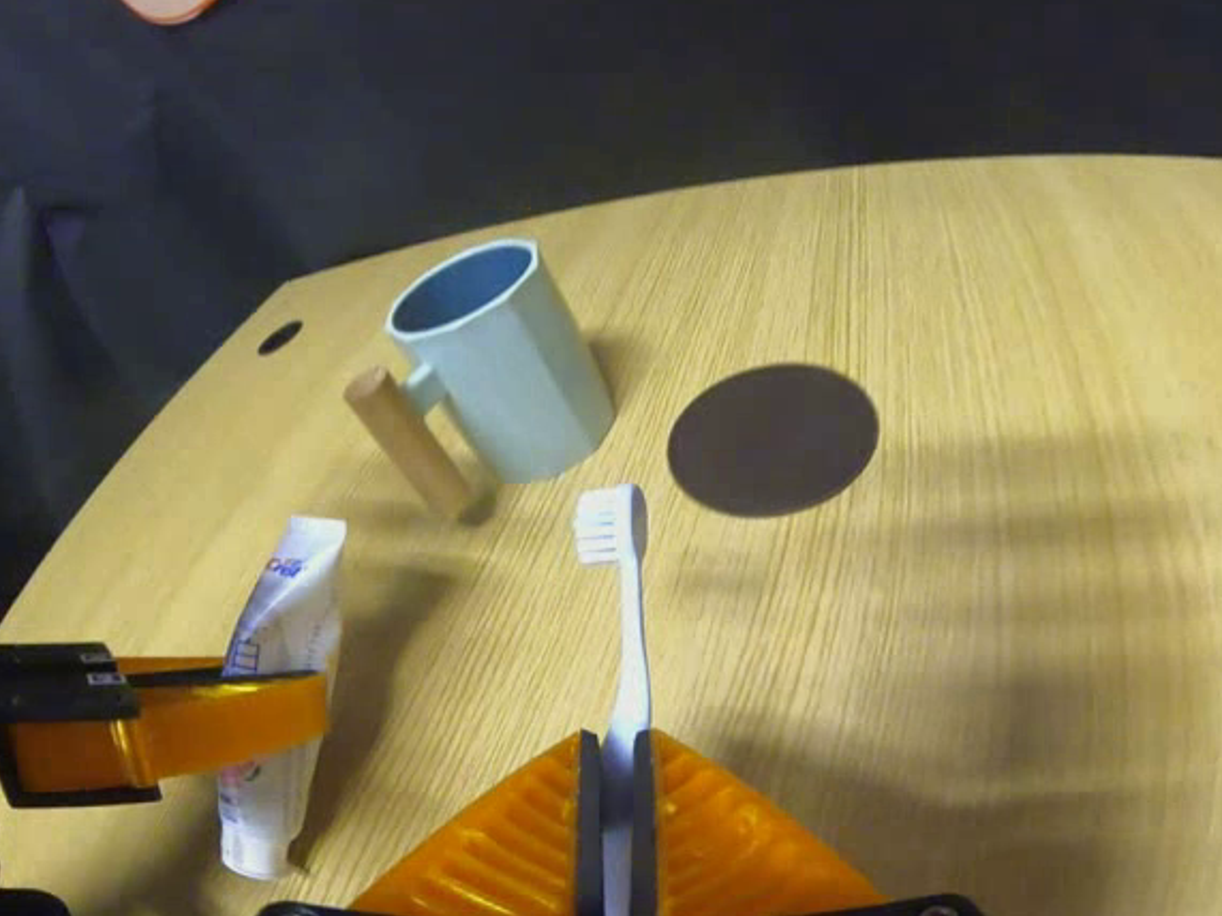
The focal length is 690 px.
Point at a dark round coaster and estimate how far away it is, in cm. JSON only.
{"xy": [775, 429], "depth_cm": 28.8}
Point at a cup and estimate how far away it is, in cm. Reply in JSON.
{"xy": [489, 339], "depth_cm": 26.0}
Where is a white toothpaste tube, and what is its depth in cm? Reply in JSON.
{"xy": [289, 621], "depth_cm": 21.3}
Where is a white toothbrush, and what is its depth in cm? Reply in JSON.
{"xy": [613, 510], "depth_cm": 16.8}
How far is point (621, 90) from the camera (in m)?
0.431
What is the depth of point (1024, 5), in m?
0.266
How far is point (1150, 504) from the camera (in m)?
0.191
